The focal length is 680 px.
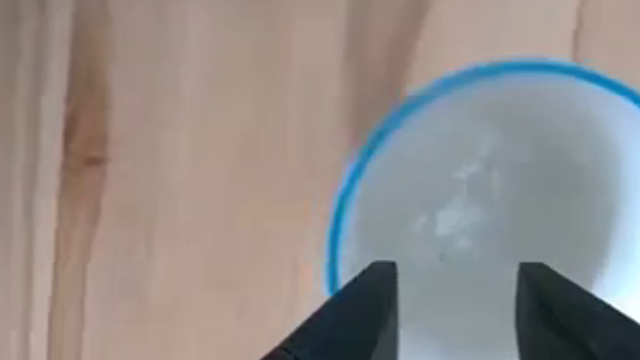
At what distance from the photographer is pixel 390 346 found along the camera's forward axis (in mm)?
84

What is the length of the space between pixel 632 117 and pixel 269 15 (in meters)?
0.142

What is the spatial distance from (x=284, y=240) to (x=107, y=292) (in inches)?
2.63

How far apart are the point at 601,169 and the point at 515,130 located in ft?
0.070

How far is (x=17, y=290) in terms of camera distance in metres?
0.258

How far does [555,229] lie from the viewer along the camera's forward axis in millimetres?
148

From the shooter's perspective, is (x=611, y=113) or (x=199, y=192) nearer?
(x=611, y=113)

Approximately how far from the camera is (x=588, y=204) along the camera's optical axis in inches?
5.73

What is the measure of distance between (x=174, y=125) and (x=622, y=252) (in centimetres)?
16.1

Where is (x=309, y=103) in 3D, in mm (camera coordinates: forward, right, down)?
(244, -3, -28)

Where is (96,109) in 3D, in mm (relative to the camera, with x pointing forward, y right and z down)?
(249, -77, -25)

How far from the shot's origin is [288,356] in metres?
0.073

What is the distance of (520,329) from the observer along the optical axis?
0.318ft

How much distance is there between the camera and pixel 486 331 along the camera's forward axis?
148 millimetres

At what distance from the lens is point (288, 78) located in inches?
9.59

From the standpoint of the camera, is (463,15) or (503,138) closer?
(503,138)
